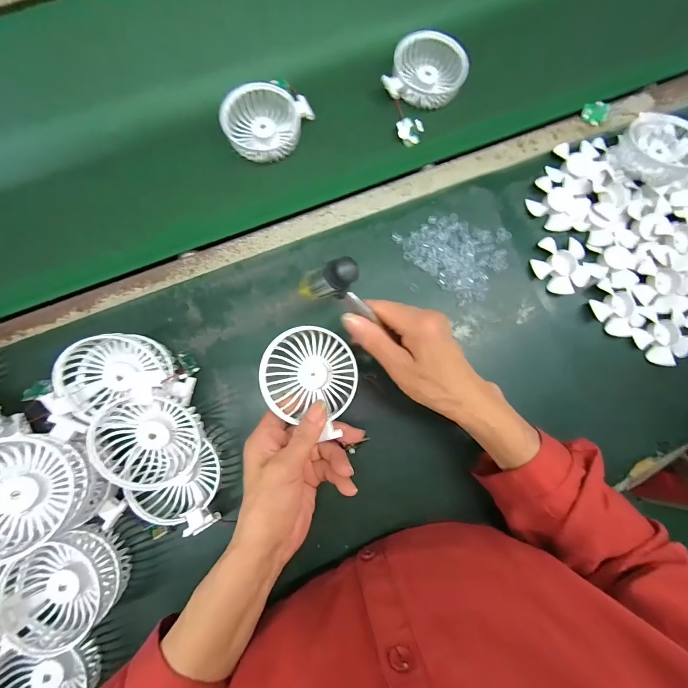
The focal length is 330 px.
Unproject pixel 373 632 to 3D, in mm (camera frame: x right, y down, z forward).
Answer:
(21, 205, 232)

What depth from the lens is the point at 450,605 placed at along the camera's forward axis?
23.4 cm

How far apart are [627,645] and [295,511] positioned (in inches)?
8.69

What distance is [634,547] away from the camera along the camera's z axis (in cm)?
25.6

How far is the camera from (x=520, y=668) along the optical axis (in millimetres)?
192

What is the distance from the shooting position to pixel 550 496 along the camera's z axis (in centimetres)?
27.0

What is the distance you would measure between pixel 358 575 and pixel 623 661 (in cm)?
17.8

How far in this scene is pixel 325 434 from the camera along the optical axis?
29.5 cm

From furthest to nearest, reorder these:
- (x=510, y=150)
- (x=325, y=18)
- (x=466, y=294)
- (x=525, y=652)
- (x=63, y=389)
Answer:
(x=325, y=18) → (x=510, y=150) → (x=466, y=294) → (x=63, y=389) → (x=525, y=652)

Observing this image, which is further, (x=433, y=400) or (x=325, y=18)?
(x=325, y=18)

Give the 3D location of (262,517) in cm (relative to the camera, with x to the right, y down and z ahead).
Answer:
(-6.1, 12.9, 24.4)

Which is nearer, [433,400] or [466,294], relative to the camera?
[433,400]

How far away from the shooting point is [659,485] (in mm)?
688

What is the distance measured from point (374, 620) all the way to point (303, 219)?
15.55 inches

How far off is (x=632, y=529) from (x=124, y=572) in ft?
1.493

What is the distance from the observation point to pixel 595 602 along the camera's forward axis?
8.95 inches

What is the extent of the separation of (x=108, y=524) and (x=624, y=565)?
44.6cm

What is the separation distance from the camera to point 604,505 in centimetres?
26.4

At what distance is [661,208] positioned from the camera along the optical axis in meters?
0.403

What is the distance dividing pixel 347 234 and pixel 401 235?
0.215 feet

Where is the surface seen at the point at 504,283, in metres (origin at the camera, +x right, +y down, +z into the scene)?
(0.194, -0.073, 0.396)

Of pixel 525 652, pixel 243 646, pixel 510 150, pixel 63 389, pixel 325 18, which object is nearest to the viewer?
pixel 525 652

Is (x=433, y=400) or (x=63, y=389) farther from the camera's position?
(x=63, y=389)
